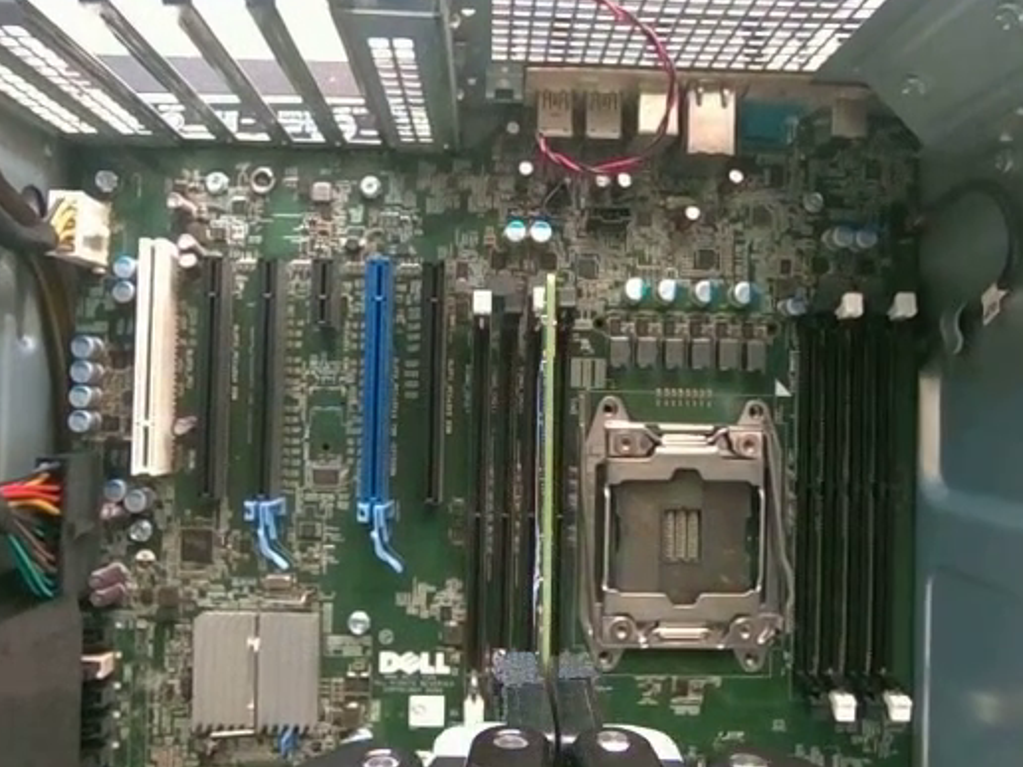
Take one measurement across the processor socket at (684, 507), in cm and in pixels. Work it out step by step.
Actual size ≈ 8.4 cm
Edges: (683, 648), (686, 424)
Size in the image = √((686 − 683)² + (648 − 424)²) = 224 px
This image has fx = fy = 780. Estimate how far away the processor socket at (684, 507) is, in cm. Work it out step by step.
Depth = focal length × actual size ÷ size in the image = 780 × 8.4 ÷ 224 = 29.2 cm
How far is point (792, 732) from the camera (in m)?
0.296
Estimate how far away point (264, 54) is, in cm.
21.9
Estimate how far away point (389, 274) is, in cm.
29.1
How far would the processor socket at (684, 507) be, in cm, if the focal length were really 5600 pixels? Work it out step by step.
Depth = focal length × actual size ÷ size in the image = 5600 × 8.4 ÷ 224 = 210.0 cm
